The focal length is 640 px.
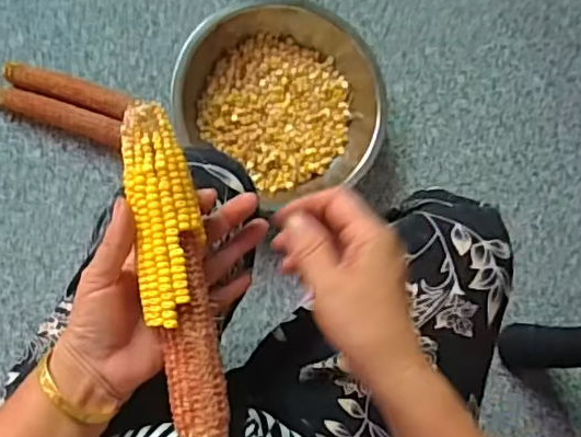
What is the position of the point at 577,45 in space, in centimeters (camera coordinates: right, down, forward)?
(42.0, -25.2, 107.3)

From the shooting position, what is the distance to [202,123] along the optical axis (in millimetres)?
883

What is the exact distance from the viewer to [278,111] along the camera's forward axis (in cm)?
90.3

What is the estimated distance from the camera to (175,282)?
0.375 metres

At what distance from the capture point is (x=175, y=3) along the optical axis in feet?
3.025

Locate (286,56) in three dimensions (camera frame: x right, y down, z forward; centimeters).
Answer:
(-1.1, -21.9, 92.2)

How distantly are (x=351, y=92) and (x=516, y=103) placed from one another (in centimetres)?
26.4

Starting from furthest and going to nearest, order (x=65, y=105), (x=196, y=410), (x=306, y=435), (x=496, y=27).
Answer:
1. (x=496, y=27)
2. (x=65, y=105)
3. (x=306, y=435)
4. (x=196, y=410)

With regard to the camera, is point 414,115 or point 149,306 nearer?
point 149,306

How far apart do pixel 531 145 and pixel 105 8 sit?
645 millimetres

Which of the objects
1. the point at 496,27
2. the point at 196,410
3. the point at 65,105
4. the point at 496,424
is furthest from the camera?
the point at 496,27

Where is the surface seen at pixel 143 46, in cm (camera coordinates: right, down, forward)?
(-20.5, -23.6, 89.9)

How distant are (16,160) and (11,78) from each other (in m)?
0.105

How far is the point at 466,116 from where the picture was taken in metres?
1.006

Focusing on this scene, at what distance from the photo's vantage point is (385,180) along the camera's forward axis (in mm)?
953

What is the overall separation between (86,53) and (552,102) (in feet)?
2.244

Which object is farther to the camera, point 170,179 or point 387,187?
point 387,187

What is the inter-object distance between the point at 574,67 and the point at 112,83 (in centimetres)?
68.9

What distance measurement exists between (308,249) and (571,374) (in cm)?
75.0

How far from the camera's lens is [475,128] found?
3.303 ft

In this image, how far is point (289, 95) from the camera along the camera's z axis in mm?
910

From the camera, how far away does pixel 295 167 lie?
0.897 meters

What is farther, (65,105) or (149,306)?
(65,105)
